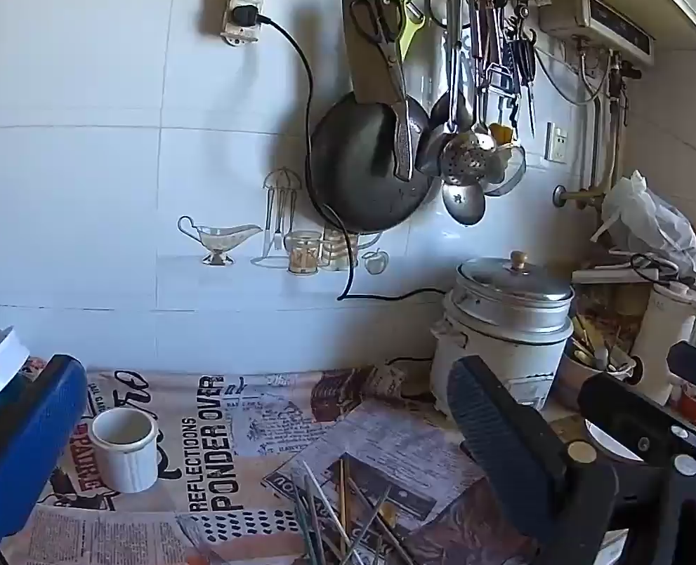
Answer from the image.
Distance of the pan at [365, 164] from the lens?
A. 24.9 inches
B. 12.1 inches
C. 5.9 inches
D. 2.8 inches
A
What is the distance between the camera and the white ribbed ceramic cup at [126, 448]?
A. 5.3 inches
B. 7.9 inches
C. 17.6 inches
D. 11.8 inches
C
Assess if the spot at [383, 81] is at a larger distance from the camera than the spot at [63, 528].
A. No
B. Yes
B
